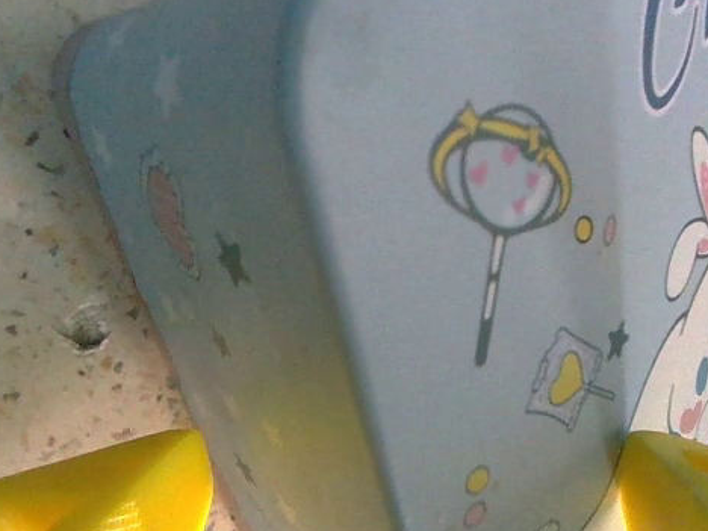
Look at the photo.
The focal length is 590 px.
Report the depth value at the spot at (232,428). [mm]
Approx. 97 millimeters
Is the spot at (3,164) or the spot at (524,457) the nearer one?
The spot at (524,457)
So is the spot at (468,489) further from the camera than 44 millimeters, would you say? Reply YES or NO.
YES
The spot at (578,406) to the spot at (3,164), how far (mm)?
Approx. 93 millimeters
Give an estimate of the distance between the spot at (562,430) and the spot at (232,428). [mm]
Approx. 52 millimeters
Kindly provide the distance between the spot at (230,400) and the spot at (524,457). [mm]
Approx. 44 millimeters
